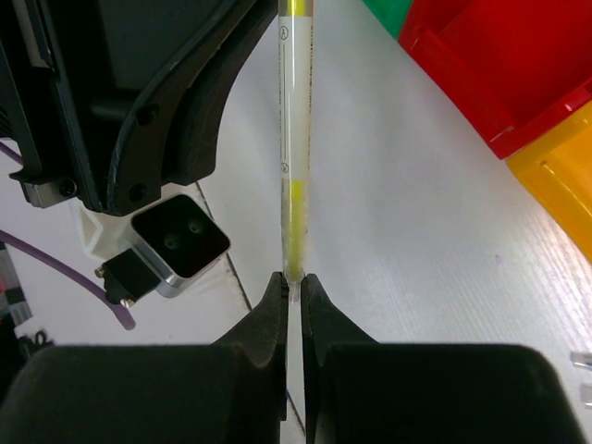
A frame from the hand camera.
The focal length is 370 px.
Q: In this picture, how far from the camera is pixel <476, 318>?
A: Approximately 30.6 cm
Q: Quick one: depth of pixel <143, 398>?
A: Approximately 3.1 cm
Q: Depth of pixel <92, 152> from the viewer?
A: Approximately 12.2 cm
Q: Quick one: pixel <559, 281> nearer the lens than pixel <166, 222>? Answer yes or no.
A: No
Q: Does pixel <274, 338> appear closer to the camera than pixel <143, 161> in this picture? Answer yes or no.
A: Yes
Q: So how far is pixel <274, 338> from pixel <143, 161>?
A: Approximately 8.3 cm
